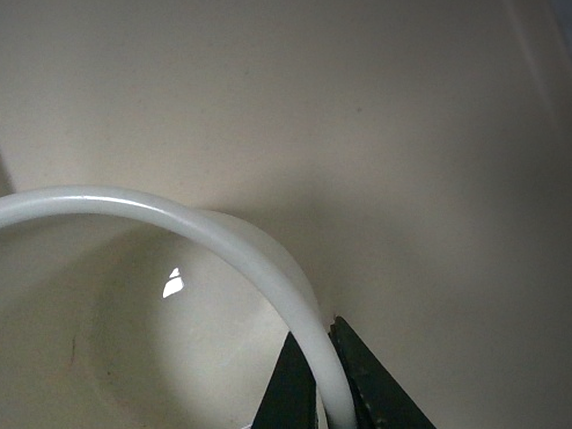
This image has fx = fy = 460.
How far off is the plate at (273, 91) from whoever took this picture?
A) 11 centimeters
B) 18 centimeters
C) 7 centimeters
B) 18 centimeters
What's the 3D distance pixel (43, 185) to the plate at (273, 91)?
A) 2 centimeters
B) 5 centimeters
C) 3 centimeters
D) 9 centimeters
D) 9 centimeters
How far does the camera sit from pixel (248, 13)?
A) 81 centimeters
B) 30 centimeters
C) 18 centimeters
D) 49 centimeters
C) 18 centimeters
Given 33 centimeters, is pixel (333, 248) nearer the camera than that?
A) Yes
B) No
A) Yes
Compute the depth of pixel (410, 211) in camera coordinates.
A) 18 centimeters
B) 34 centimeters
A) 18 centimeters
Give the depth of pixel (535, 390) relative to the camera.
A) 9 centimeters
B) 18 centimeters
B) 18 centimeters
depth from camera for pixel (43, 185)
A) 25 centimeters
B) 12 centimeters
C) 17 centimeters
C) 17 centimeters
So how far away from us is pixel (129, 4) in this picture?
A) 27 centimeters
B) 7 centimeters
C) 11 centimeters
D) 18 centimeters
D) 18 centimeters
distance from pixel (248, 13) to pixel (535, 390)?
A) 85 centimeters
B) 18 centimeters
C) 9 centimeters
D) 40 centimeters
B) 18 centimeters
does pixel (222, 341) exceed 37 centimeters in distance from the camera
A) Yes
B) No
B) No
